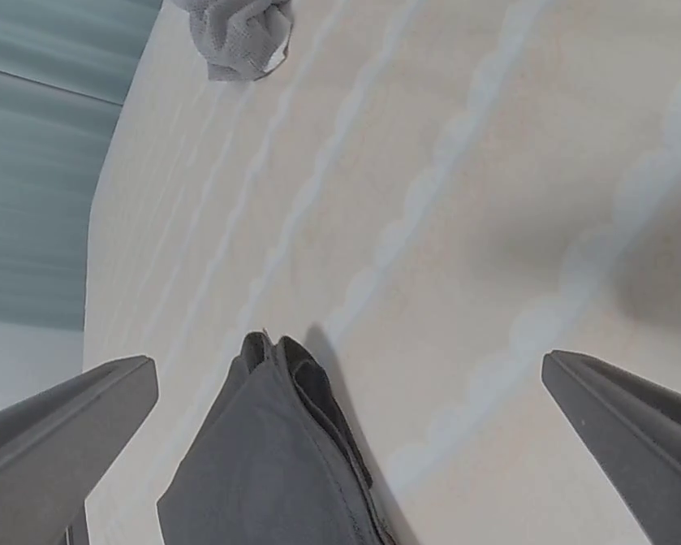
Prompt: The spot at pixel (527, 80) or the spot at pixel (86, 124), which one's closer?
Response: the spot at pixel (527, 80)

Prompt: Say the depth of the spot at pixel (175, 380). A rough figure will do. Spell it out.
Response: forty-two centimetres

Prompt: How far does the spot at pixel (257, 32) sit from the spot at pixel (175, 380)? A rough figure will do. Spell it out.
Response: thirty-four centimetres

